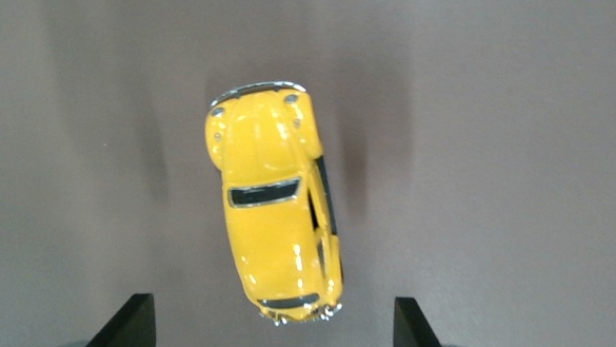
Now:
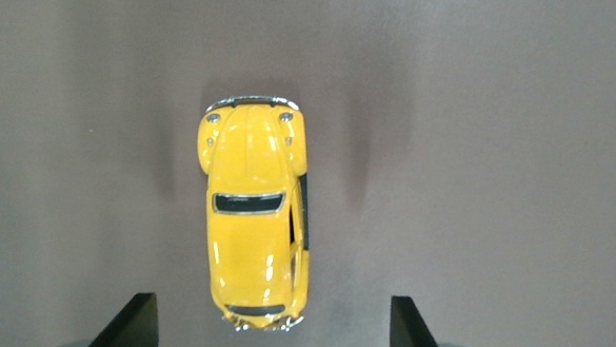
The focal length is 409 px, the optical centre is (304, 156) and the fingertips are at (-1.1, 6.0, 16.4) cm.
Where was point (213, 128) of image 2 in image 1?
[219, 121]
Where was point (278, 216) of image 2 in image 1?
[296, 203]
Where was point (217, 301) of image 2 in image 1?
[250, 298]
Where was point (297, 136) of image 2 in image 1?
[305, 118]
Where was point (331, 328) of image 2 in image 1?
[371, 315]
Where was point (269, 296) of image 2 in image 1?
[302, 286]
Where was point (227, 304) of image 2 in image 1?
[260, 299]
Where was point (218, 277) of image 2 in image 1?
[247, 275]
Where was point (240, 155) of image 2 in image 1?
[250, 146]
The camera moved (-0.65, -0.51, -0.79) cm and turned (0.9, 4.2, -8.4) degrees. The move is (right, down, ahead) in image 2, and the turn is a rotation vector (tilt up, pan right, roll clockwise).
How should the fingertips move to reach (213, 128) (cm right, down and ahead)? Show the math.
Match in image 1: (219, 121)
Lens distortion: small
With the camera's turn undone = (219, 121) rotated by (-0.9, -4.2, 8.4) degrees = (193, 112)
Disparity in x = 193 - 213 = -20 px
Pixels from centre = 193 - 304 = -111 px
Depth = (focal length * move right - pixels from centre * move ahead) / disparity = (409 * (-0.65) - (-111) * (-0.79)) / (-20) = (-265.85 - 87.69) / (-20) = -353.54 / (-20) = 17.7 cm
Right of the camera = (x - centre x) * depth / focal length = (213 - 304) * 17.7 / 409 = -3.9 cm
Down from the camera = (y - centre y) * depth / focal length = (128 - 156) * 17.7 / 409 = -1.2 cm
Offset = (right, down, depth) - fingertips = (-3.9, -1.2, 17.7) - (-1.1, 6.0, 16.4) = (-2.8, -7.2, 1.3) cm
Between the fingers? no
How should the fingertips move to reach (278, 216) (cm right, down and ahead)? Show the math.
Match in image 1: (296, 203)
Lens distortion: small
With the camera's turn undone = (296, 203) rotated by (-0.9, -4.2, 8.4) degrees = (259, 206)
Disparity in x = 259 - 278 = -19 px
Pixels from centre = 259 - 304 = -45 px
Depth = (focal length * move right - pixels from centre * move ahead) / disparity = (409 * (-0.65) - (-45) * (-0.79)) / (-19) = (-265.85 - 35.55) / (-19) = -301.4 / (-19) = 15.9 cm
Right of the camera = (x - centre x) * depth / focal length = (278 - 304) * 15.9 / 409 = -1.0 cm
Down from the camera = (y - centre y) * depth / focal length = (216 - 156) * 15.9 / 409 = 2.3 cm
Offset = (right, down, depth) - fingertips = (-1.0, 2.3, 15.9) - (-1.1, 6.0, 16.4) = (0.1, -3.7, -0.5) cm
Between the fingers? no
